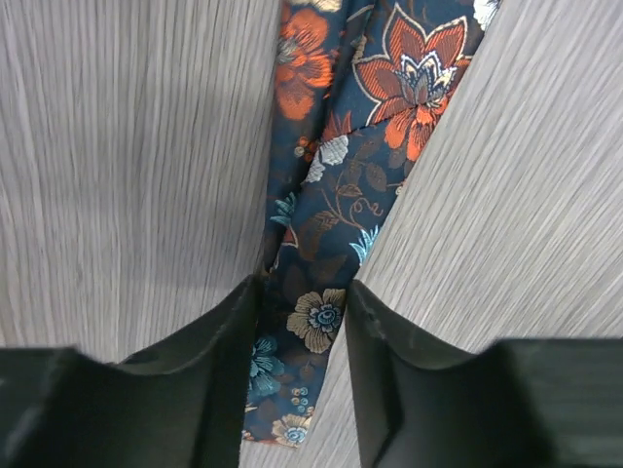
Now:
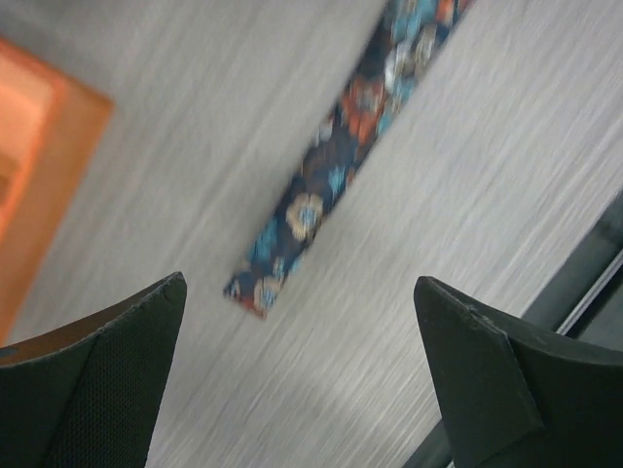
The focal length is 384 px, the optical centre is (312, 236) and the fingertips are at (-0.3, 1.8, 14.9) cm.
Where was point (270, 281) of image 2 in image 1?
[294, 417]
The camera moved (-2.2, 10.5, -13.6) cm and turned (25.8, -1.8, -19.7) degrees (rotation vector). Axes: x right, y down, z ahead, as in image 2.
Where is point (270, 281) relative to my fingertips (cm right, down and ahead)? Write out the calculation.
Same point in image 1: (294, 417)
Lens distortion: small
With the camera's turn undone = (294, 417) rotated by (-25.8, 1.8, 19.7) degrees = (178, 678)
Disparity in y = 678 − 281 = 397 px
Pixels from centre = 678 − 236 = 442 px
Depth = (focal length × move down − pixels from centre × move ahead) ÷ disparity = (384 × 10.5 − 442 × (-13.6)) ÷ 397 = (4032 − (-6011.2)) ÷ 397 = 10043.2 ÷ 397 = 25.3 cm
Right of the camera = (x − centre x) × depth ÷ focal length = (270 − 312) × 25.3 ÷ 384 = -2.8 cm
Down from the camera = (y − centre y) × depth ÷ focal length = (281 − 236) × 25.3 ÷ 384 = 3.0 cm
Offset = (right, down, depth) − fingertips = (-2.8, 3.0, 25.3) − (-0.3, 1.8, 14.9) = (-2.5, 1.2, 10.4) cm
Between the fingers? no
